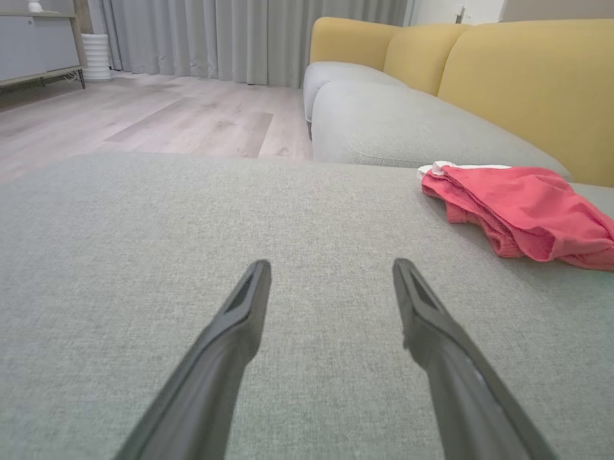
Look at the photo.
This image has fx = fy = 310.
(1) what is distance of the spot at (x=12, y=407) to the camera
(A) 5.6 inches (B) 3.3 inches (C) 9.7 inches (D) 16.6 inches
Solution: A
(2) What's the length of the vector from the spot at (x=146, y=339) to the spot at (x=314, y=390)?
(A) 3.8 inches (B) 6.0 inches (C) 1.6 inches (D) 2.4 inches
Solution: A
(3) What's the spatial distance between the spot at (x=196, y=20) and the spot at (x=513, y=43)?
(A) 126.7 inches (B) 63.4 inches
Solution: A
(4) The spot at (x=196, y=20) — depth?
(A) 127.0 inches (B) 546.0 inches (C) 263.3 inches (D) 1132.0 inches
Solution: A
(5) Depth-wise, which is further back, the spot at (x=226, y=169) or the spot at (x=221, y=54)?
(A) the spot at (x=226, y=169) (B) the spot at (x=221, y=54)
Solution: B
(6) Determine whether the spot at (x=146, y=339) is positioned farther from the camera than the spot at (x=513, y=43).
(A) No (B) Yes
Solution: A
